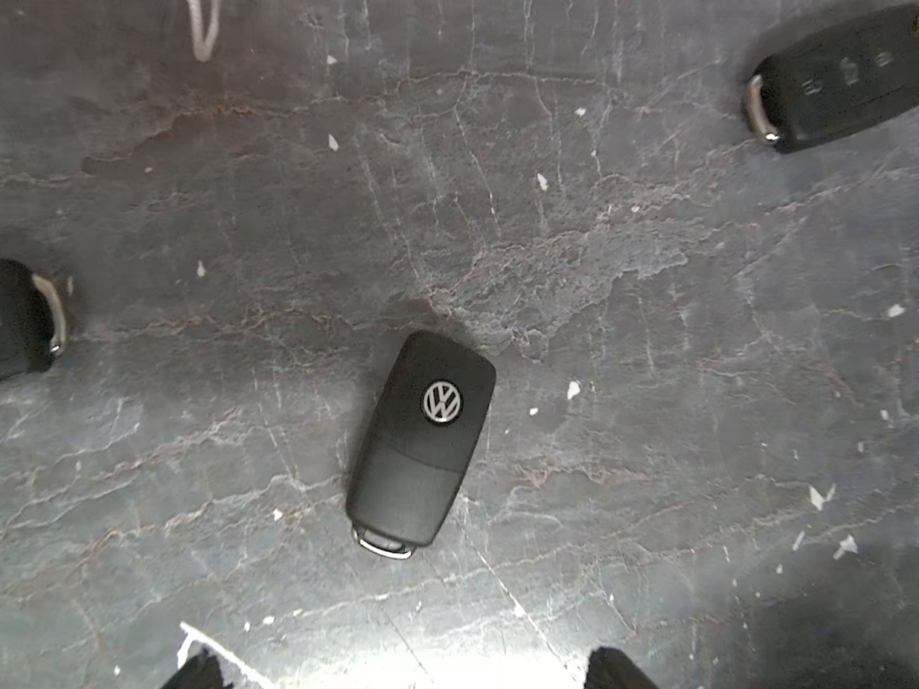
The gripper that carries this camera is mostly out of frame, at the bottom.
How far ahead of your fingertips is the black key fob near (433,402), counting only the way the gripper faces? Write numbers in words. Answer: eight centimetres
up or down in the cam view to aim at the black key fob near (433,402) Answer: up
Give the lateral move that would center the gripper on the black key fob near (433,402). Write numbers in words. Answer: right one centimetre
